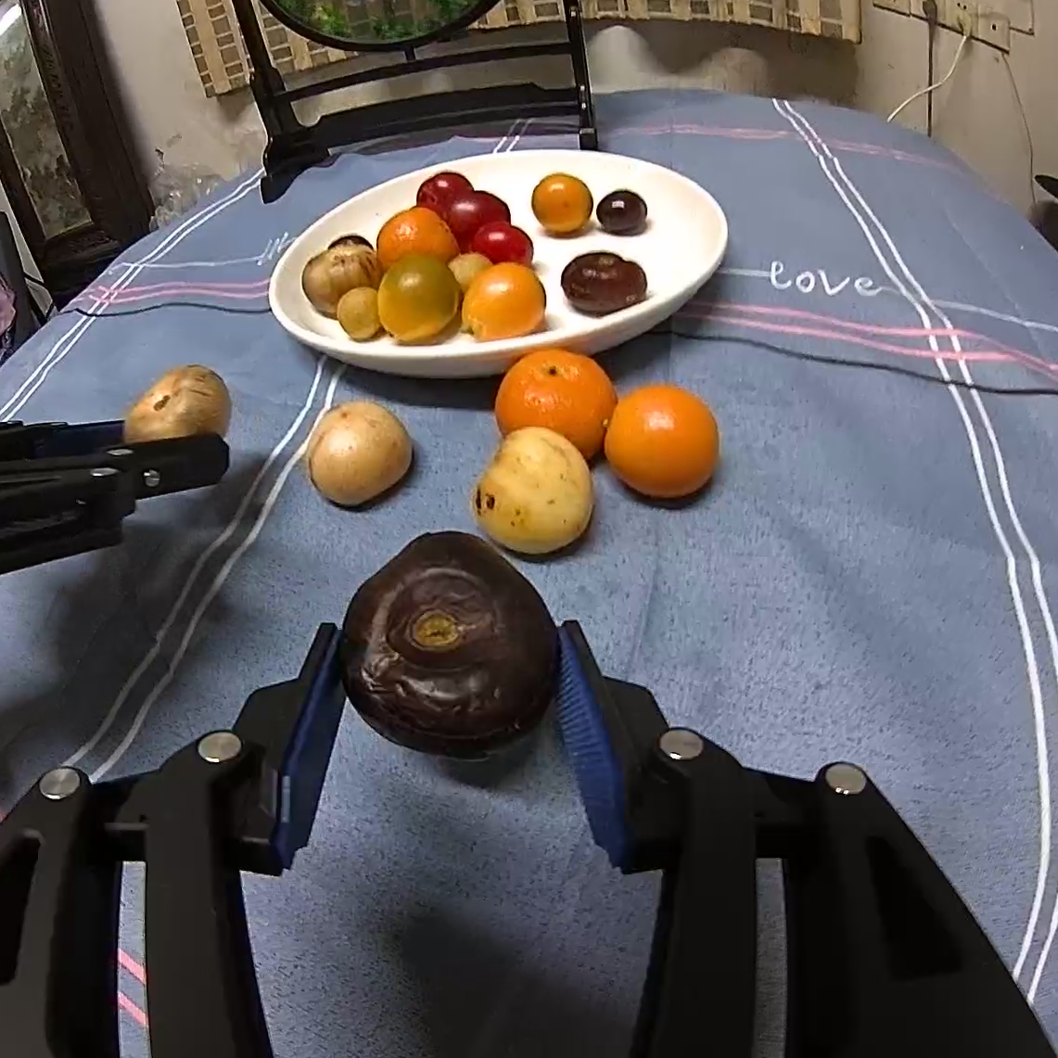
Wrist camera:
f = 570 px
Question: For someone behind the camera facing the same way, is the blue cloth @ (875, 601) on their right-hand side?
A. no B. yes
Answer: B

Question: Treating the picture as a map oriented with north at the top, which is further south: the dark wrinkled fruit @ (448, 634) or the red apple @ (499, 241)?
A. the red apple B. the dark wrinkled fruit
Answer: B

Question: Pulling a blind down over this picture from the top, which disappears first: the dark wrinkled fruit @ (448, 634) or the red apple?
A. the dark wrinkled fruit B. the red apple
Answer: B

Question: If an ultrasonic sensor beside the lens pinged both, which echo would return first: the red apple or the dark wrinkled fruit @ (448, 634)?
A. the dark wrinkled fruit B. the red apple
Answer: A

